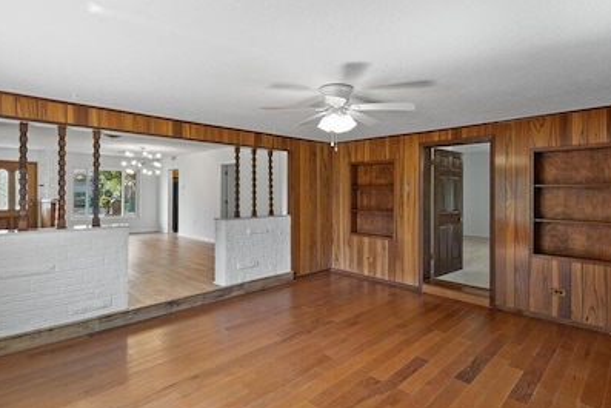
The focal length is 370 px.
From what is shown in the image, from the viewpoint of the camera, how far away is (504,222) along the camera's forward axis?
4361 mm

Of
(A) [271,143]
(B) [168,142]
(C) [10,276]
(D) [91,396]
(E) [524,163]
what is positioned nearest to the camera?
(D) [91,396]

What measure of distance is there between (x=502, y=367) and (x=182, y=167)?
29.8 ft

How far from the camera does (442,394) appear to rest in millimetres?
2513

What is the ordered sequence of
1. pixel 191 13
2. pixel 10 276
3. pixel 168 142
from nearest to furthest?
pixel 191 13
pixel 10 276
pixel 168 142

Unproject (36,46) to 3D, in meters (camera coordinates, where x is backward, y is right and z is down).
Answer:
(-2.31, -1.64, -0.96)

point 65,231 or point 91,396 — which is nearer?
point 91,396

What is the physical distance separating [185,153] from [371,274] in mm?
6059

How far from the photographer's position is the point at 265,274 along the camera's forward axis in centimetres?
552

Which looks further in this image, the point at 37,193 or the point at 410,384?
the point at 37,193

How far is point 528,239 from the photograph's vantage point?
4.15m

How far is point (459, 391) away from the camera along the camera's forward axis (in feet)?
8.38

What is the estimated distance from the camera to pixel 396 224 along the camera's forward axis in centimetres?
554

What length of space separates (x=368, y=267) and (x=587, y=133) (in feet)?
11.0

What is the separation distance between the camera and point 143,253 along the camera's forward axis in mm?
7716

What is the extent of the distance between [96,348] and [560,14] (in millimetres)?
4146

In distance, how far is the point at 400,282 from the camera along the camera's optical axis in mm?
5456

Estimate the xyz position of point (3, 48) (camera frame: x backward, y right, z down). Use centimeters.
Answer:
(-233, -185, -96)

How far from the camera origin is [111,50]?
235 cm

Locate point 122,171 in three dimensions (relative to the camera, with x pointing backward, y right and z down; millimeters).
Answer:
(-10835, -5255, -935)

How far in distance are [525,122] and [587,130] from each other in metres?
0.59

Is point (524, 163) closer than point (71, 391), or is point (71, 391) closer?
point (71, 391)

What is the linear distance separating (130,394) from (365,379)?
1652 mm
